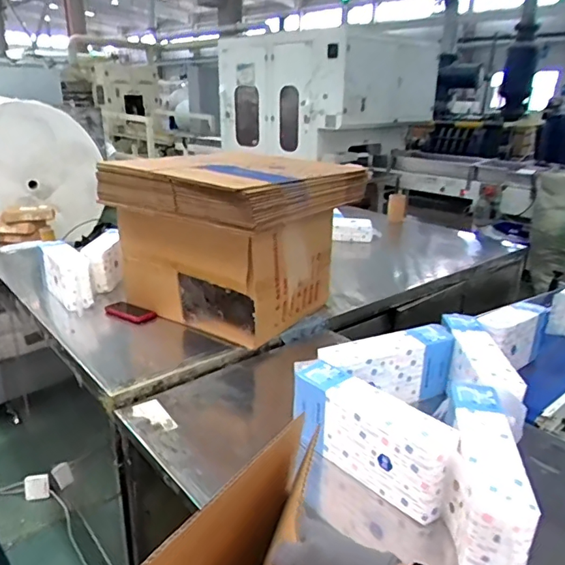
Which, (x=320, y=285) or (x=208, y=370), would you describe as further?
(x=320, y=285)

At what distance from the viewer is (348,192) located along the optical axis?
1.475 meters

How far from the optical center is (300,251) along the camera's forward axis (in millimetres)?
1417

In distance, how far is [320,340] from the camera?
1.524 m

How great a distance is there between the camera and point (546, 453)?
3.400 ft

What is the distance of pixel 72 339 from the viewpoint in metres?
1.520

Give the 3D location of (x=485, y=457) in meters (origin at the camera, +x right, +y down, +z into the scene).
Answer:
(0.326, 0.280, 0.788)

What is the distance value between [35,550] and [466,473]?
1.415 metres

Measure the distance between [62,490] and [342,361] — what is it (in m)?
1.368

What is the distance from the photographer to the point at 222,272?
130.9 cm

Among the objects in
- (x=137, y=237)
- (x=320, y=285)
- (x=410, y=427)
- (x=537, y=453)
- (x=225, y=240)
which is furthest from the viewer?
(x=320, y=285)

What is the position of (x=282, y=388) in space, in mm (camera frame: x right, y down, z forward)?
(-1, 293, 1358)

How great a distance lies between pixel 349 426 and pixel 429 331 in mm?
407

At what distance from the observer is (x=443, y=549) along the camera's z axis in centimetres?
84.2

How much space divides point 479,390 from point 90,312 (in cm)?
121.6

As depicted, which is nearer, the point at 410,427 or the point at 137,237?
the point at 410,427

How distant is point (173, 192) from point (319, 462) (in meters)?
0.737

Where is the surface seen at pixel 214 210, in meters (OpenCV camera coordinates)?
(-0.166, -0.176, 1.199)

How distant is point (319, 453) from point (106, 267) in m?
1.041

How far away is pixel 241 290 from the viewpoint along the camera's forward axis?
1.295 m

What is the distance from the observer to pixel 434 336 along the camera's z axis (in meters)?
1.191

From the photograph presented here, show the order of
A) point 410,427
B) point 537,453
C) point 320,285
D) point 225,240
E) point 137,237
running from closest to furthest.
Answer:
point 410,427, point 537,453, point 225,240, point 137,237, point 320,285

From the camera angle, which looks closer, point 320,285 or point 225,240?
point 225,240
